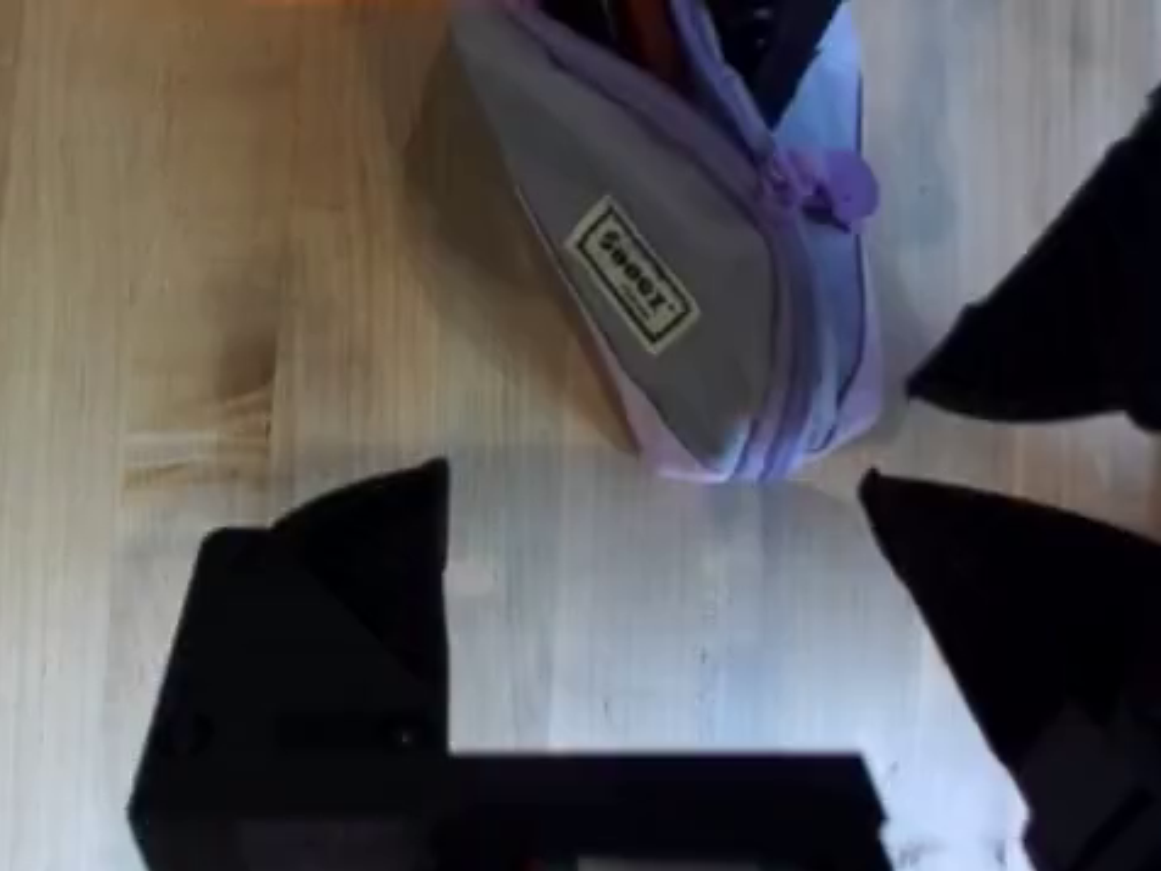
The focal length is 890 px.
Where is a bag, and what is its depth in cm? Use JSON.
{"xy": [696, 208], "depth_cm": 22.3}
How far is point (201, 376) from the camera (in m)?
0.282
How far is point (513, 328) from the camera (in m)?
0.281
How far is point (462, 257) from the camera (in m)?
0.284
